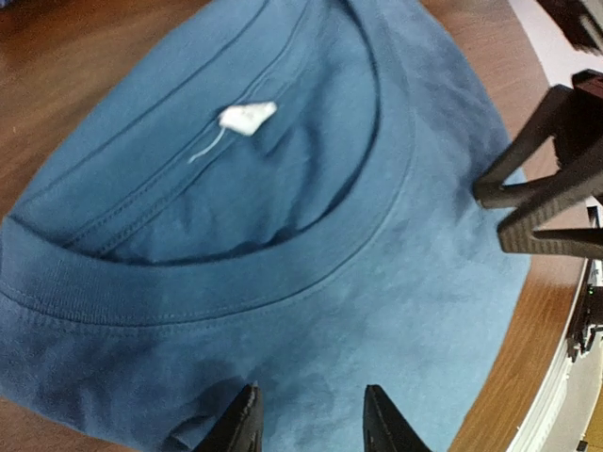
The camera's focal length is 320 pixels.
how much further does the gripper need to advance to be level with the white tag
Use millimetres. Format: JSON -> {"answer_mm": 51}
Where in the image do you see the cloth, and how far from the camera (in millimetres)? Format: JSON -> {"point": [311, 419], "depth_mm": 108}
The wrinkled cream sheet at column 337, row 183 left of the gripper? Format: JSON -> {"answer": null}
